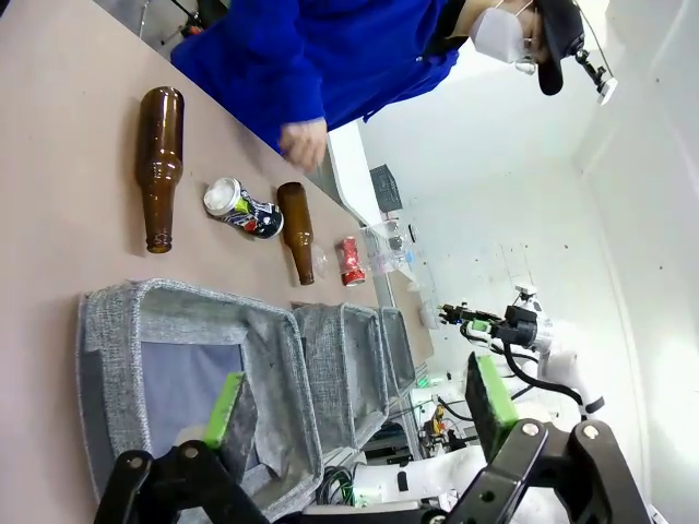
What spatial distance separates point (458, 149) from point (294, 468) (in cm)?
305.2

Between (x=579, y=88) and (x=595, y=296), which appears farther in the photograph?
(x=595, y=296)

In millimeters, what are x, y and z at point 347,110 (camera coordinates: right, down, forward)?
(-5, -329, 786)

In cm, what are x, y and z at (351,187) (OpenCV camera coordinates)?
(0.4, -29.4, 142.0)

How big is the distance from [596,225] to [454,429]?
7.425ft

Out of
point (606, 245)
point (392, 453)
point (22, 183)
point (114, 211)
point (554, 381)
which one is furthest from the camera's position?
point (606, 245)

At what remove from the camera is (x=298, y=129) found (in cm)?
61.8

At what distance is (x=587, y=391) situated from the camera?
0.752 m

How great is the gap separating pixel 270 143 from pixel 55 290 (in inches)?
23.25

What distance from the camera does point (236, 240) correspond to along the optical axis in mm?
558

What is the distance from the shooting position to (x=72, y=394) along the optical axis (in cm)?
24.6

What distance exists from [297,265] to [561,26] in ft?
2.323

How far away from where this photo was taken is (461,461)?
3.014 feet

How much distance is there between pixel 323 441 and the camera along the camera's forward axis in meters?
0.536

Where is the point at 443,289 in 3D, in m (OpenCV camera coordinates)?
(0.883, 0.204, 3.655)

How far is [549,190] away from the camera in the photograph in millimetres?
3321

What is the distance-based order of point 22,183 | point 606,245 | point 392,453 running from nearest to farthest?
1. point 22,183
2. point 392,453
3. point 606,245

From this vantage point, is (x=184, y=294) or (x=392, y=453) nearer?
(x=184, y=294)

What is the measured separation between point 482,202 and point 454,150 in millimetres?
692

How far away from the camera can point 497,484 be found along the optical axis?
0.073 meters

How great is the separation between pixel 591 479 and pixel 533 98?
2911 mm

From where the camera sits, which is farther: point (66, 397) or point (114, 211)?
point (114, 211)

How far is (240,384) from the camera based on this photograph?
128mm
